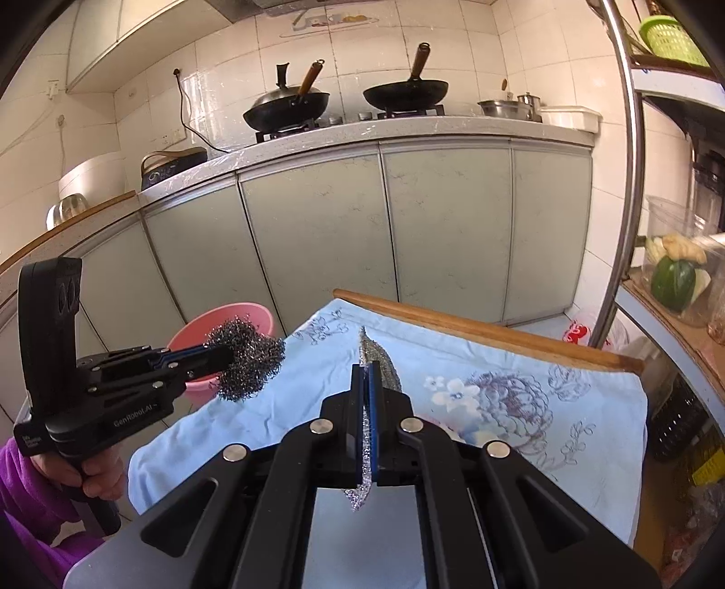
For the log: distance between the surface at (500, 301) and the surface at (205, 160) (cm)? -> roughly 127.1cm
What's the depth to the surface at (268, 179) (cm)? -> roughly 68.0cm
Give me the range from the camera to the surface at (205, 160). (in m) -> roughly 0.895m
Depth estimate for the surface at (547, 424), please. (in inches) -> roughly 8.9in
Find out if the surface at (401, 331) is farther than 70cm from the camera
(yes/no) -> no
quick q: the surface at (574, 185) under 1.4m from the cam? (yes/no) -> yes
